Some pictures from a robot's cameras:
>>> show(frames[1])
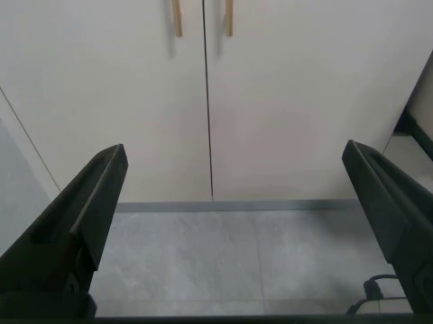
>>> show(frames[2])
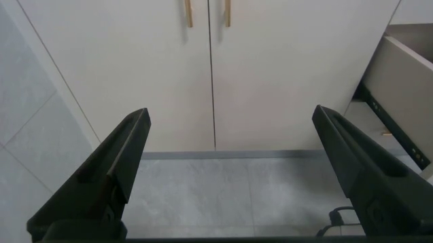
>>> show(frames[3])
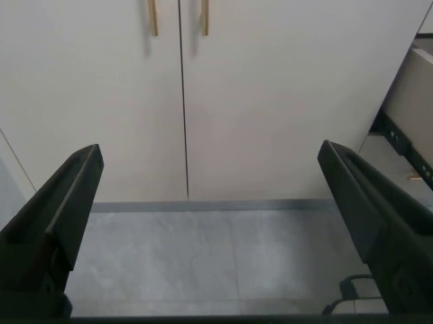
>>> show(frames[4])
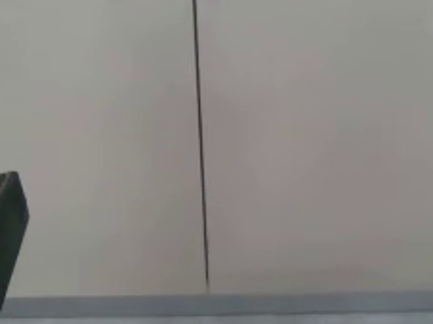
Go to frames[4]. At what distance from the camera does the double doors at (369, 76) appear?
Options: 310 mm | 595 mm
595 mm
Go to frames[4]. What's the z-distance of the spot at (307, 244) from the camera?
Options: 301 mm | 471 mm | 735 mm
735 mm
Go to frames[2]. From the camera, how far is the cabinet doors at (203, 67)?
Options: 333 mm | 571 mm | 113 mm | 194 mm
571 mm
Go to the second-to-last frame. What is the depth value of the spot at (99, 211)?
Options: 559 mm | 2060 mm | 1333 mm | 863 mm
863 mm
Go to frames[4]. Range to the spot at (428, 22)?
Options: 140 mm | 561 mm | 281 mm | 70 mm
561 mm
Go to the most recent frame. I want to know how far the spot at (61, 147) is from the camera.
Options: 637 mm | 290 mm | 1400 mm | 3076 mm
637 mm
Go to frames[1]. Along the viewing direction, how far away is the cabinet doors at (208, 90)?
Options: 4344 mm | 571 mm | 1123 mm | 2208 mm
571 mm
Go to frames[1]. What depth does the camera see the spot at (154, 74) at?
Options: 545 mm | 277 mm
545 mm
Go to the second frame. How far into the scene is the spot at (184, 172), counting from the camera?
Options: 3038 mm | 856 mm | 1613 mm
856 mm
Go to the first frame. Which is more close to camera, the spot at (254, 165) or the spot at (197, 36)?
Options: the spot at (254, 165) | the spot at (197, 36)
the spot at (197, 36)
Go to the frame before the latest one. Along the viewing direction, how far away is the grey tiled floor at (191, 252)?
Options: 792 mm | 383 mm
792 mm
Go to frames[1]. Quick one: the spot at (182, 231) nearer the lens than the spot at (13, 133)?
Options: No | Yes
No
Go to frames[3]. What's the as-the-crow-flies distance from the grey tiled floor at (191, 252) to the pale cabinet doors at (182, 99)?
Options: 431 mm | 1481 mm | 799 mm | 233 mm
431 mm
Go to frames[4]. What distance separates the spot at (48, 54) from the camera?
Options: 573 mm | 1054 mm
573 mm
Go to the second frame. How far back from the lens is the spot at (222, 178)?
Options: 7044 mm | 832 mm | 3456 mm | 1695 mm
832 mm
